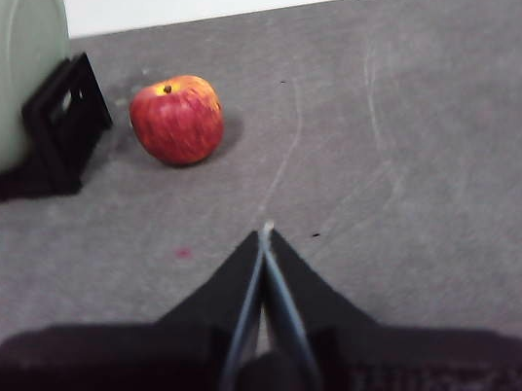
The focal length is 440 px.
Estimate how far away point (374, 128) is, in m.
0.386
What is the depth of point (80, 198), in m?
0.359
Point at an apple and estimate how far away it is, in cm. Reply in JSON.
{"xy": [176, 118], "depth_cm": 34.0}
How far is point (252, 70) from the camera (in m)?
0.527
